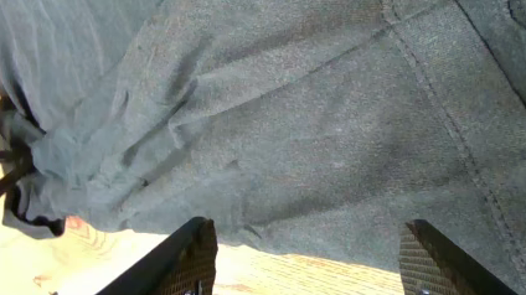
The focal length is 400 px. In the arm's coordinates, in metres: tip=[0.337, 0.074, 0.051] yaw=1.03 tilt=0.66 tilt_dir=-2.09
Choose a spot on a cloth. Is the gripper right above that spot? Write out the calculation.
Cloth: pixel (298, 79)
Spot straight below the gripper: (412, 137)
Error right in the image ≈ -0.049 m
Error up in the image ≈ 0.009 m
Image right, in the arm's axes = (cos(yaw), sin(yaw)) = (cos(1.03), sin(1.03)) = (0.515, 0.857)
Image up, in the arm's axes = (-sin(yaw), cos(yaw)) = (-0.857, 0.515)
Move = error right × image right + error up × image up = -0.049 × (0.515, 0.857) + 0.009 × (-0.857, 0.515) = (-0.033, -0.037) m
Target = tip + move = (0.337, 0.074) + (-0.033, -0.037) = (0.304, 0.037) m
Length of the move = √((-0.033)² + (-0.037)²) = 0.050 m
Lined up (within 0.02 m)? 0.050 ≥ 0.02, so no
